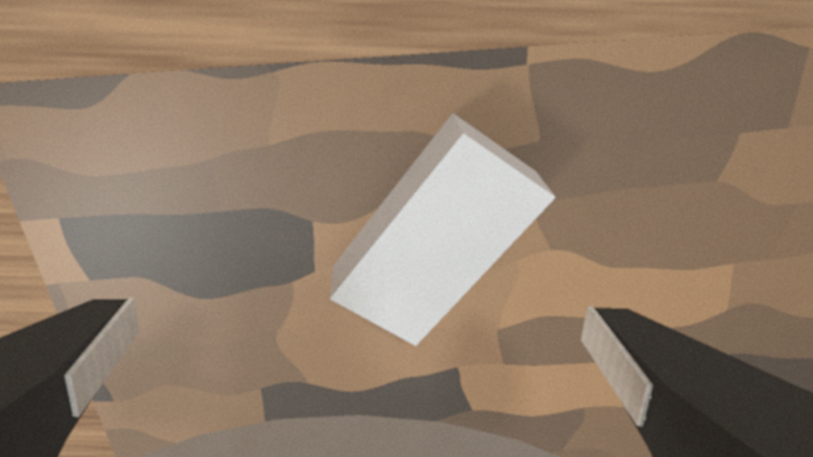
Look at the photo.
<question>Is the block positioned to the left or right of the gripper in this frame?</question>
<answer>right</answer>
<question>Would the gripper still be short of the block after advancing 0.04 m in the direction it points? Yes or no?</question>
<answer>Yes.</answer>
